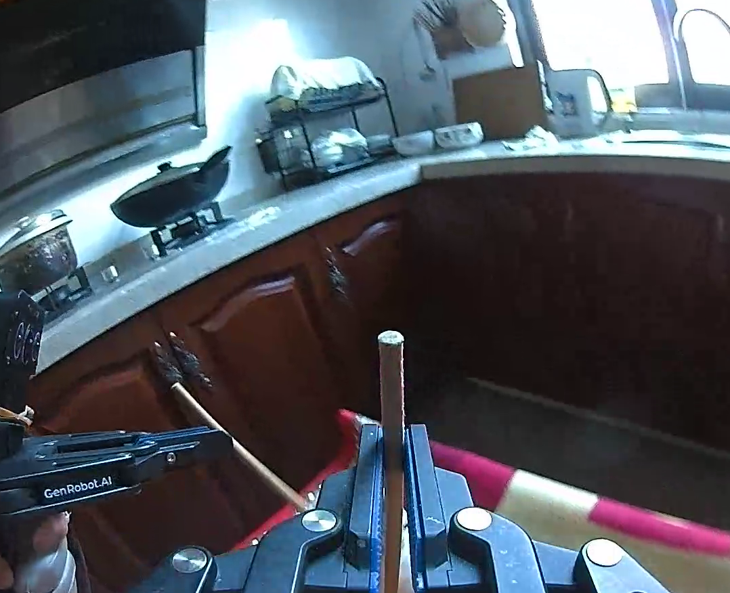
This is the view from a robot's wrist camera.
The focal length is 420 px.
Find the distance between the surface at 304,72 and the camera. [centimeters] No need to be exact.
125 cm
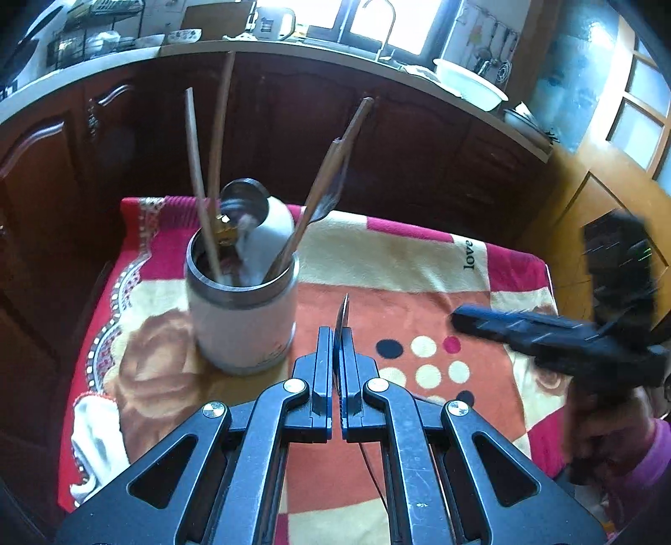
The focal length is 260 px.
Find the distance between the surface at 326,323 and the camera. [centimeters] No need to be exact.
30 cm
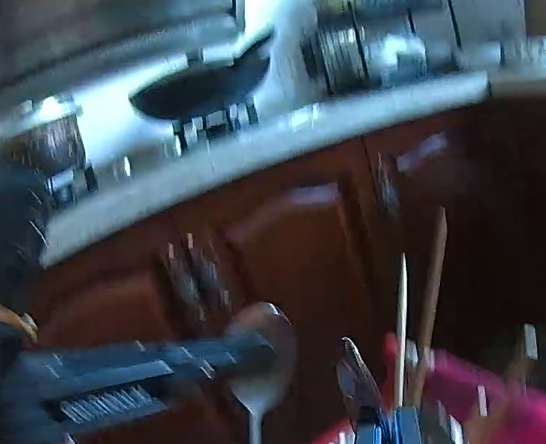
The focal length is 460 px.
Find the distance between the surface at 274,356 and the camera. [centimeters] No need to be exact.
22 cm
